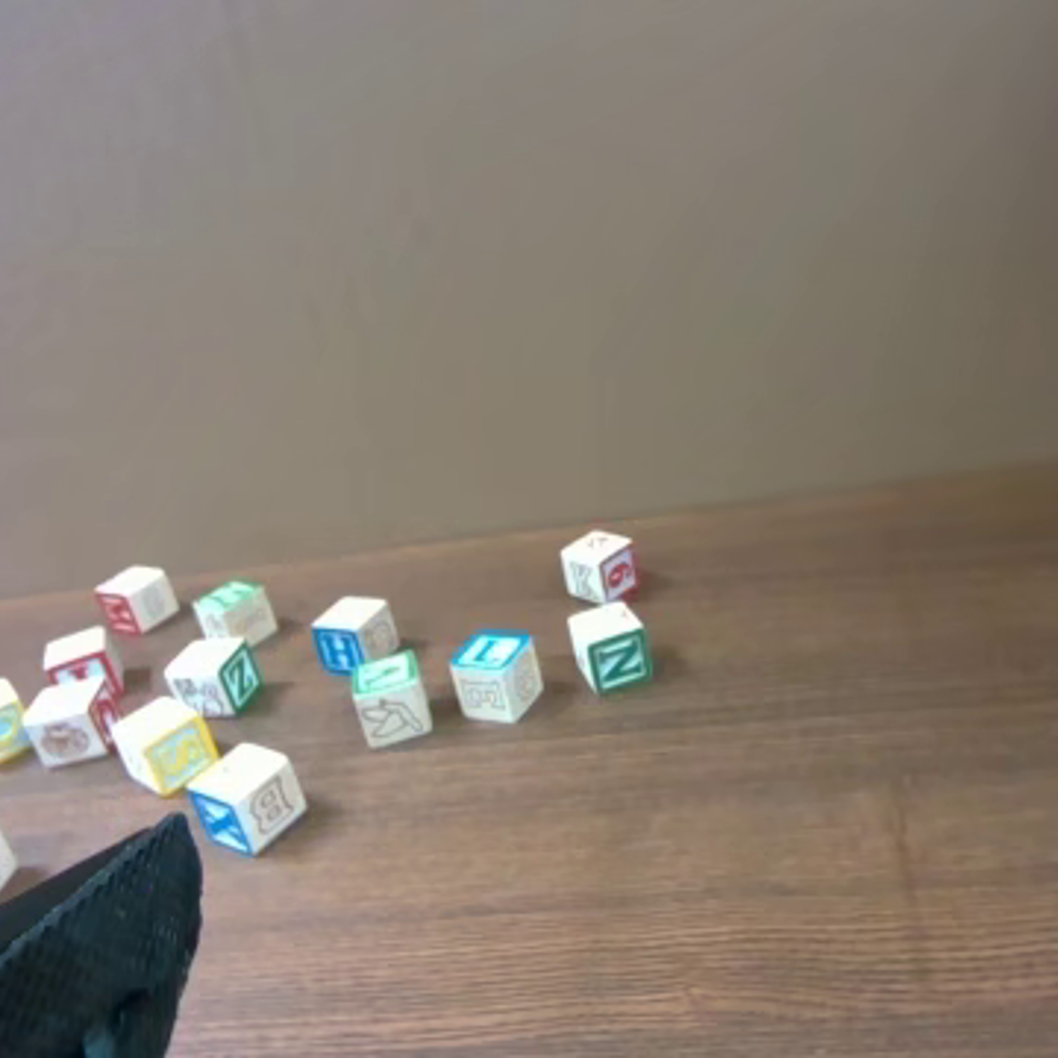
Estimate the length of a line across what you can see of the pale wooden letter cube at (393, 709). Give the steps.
True span ≈ 3.7 cm
Edges: (379, 662), (402, 738)
Span in the image = √((402 - 379)² + (738 - 662)²) = 79 px
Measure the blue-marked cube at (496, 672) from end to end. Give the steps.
True span ≈ 4.2 cm
Edges: (496, 630), (496, 721)
Span in the image = 721 - 630 = 91 px
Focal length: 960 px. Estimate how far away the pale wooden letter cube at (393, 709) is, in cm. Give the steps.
Depth = focal length · true span / span in the image = 960 · 3.7 / 79 = 45.0 cm
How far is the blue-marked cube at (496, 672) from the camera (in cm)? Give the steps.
Depth = focal length · true span / span in the image = 960 · 4.2 / 91 = 44.3 cm
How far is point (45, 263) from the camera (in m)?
0.576
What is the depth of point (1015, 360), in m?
0.598
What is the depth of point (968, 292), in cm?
58.0
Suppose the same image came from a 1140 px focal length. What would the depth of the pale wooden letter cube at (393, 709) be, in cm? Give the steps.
Depth = focal length · true span / span in the image = 1140 · 3.7 / 79 = 53.4 cm
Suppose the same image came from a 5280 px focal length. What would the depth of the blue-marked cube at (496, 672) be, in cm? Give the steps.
Depth = focal length · true span / span in the image = 5280 · 4.2 / 91 = 243.7 cm
